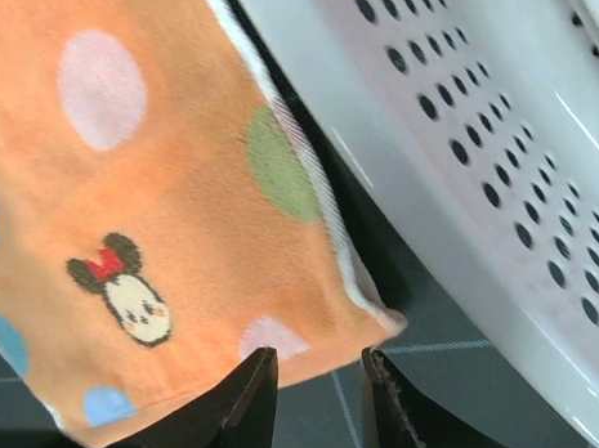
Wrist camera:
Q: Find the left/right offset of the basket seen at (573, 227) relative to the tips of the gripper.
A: 0.071 m to the right
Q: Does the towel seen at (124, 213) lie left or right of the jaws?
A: left
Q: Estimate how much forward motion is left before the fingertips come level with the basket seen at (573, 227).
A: about 0.021 m
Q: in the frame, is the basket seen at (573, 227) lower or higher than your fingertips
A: higher
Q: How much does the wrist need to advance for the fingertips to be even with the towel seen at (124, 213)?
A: about 0.098 m
